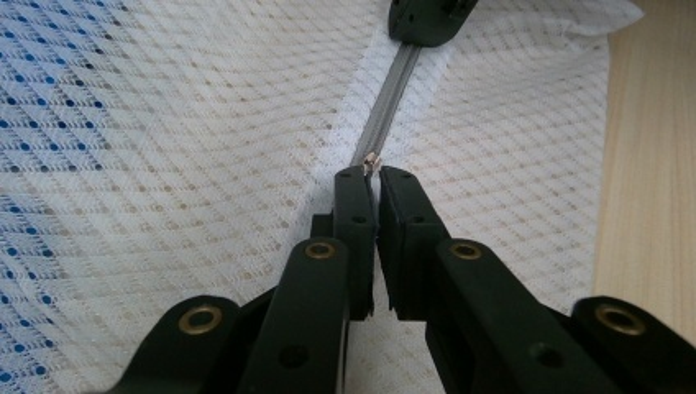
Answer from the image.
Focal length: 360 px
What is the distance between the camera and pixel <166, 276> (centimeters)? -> 10.3 cm.
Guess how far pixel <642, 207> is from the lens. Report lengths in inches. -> 5.5 in.
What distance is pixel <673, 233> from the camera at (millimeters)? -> 138 mm.
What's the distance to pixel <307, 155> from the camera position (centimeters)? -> 12.2 cm.
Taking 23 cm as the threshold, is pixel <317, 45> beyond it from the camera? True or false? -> False.
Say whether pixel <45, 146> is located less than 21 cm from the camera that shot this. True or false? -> True.
